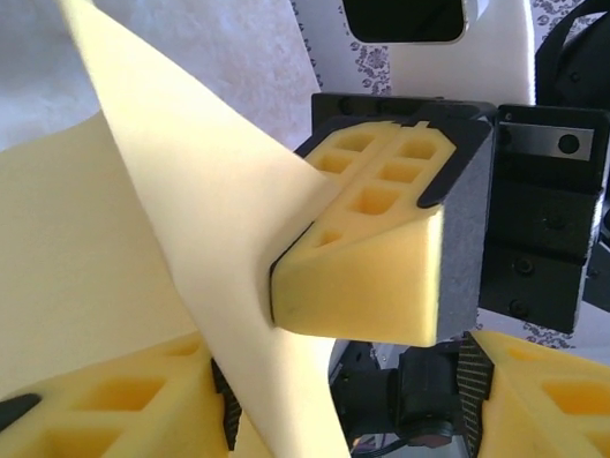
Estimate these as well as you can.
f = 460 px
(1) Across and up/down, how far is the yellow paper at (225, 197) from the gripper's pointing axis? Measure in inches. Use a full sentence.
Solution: In the end effector's frame, pointing the fingers straight at the yellow paper at (225, 197) calls for a shift of 1.0 inches to the left and 1.2 inches up.
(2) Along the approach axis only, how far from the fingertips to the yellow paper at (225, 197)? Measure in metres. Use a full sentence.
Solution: The fingertips would draw even with the yellow paper at (225, 197) after a forward move of 0.008 metres.
